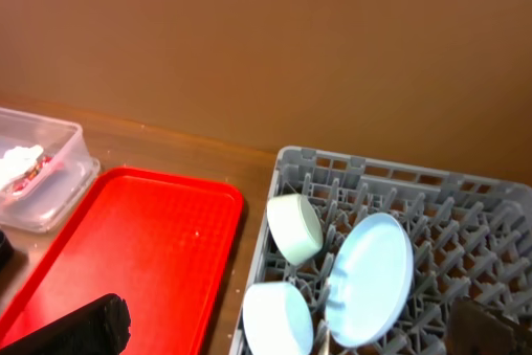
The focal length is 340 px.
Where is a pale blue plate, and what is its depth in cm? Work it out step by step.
Position in the image: (372, 271)
Edge pixels: (347, 347), (392, 218)
Span in the image = sqrt((392 - 347)^2 + (347 - 218)^2) = 137 px
Physical span: about 18.3 cm
Depth = focal length * physical span / span in the image = 340 * 18.3 / 137 = 45.4 cm
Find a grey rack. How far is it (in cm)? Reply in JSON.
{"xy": [474, 220], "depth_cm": 66.9}
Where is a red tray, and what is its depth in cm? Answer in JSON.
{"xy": [141, 244], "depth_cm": 60.7}
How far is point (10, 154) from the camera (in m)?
0.680
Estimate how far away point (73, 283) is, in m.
0.552
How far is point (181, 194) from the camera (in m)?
0.684
